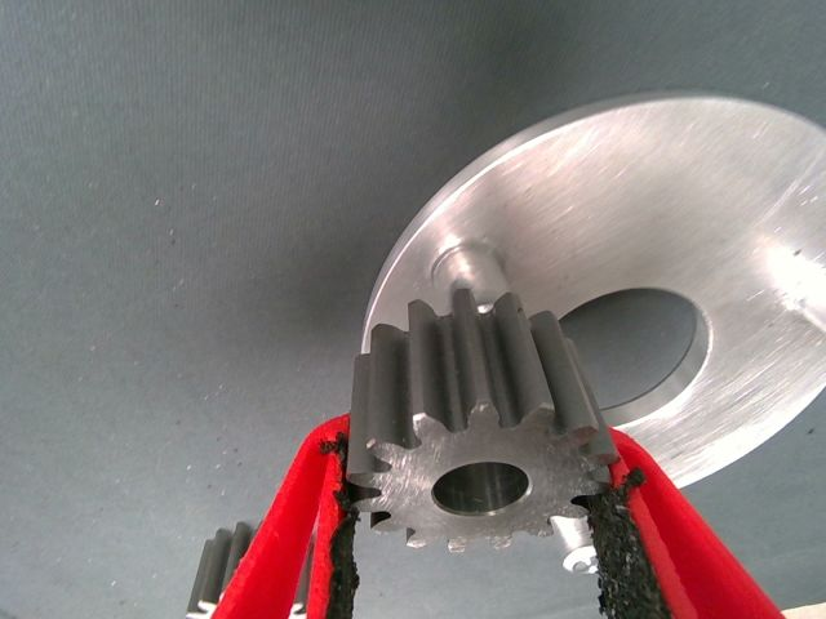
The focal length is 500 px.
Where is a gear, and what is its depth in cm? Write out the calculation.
Position in the image: (480, 432)
Opposite edges: (350, 454), (589, 388)
Apparent size = √((589 − 350)² + (454 − 388)²) = 248 px
True size ≈ 3.6 cm
Depth = focal length × true size / apparent size = 500 × 3.6 / 248 = 7.3 cm
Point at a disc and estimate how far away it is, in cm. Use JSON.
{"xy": [687, 196], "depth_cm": 10.7}
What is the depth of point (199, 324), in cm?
12.2
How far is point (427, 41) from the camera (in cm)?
9.1
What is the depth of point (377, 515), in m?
0.083
